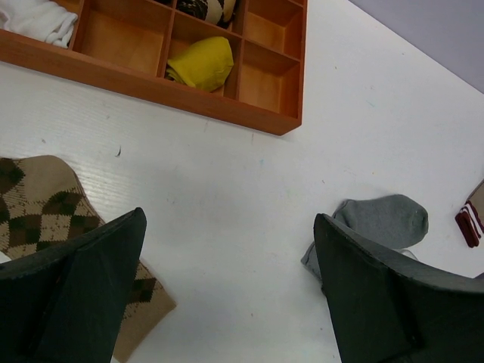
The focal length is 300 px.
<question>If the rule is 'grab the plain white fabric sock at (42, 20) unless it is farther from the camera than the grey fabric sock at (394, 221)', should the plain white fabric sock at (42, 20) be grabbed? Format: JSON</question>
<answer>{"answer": "yes"}</answer>
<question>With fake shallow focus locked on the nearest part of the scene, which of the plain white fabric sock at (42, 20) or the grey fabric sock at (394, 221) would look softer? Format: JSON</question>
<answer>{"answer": "the grey fabric sock"}</answer>
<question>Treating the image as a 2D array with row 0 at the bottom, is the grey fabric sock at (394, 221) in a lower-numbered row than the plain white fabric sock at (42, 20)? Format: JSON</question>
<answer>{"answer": "yes"}</answer>
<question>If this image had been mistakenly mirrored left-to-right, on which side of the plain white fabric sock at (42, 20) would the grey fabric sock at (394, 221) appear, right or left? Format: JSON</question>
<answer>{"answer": "left"}</answer>
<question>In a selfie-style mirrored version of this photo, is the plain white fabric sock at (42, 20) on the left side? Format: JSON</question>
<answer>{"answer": "no"}</answer>
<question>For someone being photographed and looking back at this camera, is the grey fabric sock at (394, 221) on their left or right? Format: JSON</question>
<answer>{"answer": "left"}</answer>
